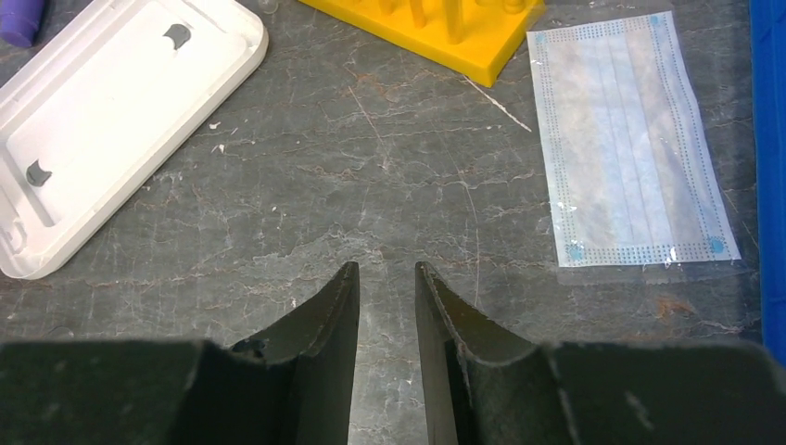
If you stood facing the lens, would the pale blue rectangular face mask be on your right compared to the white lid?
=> no
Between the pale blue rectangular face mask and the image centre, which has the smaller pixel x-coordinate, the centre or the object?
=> the centre
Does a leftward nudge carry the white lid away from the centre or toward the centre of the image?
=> away from the centre
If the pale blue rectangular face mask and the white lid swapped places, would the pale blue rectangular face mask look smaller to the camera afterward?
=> yes
